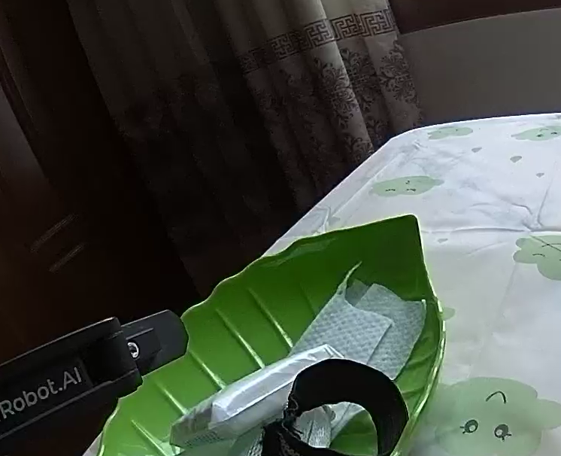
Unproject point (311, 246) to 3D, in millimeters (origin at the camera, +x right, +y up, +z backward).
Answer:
(20, -12, -295)

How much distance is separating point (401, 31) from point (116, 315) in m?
1.047

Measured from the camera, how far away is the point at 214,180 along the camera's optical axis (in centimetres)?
114.8

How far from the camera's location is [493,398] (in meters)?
0.177

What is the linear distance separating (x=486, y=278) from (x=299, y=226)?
21.7 centimetres

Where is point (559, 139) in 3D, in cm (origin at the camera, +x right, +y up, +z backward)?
(25.5, 9.9, -38.0)

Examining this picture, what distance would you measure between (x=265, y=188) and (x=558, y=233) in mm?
902

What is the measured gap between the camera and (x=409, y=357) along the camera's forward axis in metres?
0.211

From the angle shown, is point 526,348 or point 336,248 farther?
point 336,248

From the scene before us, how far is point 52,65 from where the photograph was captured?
1177mm

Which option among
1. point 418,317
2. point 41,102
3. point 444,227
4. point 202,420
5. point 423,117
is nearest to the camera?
point 202,420

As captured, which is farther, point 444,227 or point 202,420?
point 444,227

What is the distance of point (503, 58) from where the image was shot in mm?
781

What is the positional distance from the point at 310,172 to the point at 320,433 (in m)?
0.909

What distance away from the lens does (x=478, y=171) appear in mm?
387

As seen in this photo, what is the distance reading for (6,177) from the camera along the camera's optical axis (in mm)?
1107

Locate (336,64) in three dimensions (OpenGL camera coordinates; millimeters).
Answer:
(89, 310, -829)

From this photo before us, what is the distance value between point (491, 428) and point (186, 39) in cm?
104.4

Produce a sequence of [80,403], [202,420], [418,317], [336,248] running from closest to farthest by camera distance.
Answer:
[80,403] → [202,420] → [418,317] → [336,248]

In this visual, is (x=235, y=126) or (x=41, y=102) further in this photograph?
(x=41, y=102)

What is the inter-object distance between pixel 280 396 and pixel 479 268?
154 mm

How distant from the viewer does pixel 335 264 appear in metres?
0.287

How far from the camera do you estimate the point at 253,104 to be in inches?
42.38
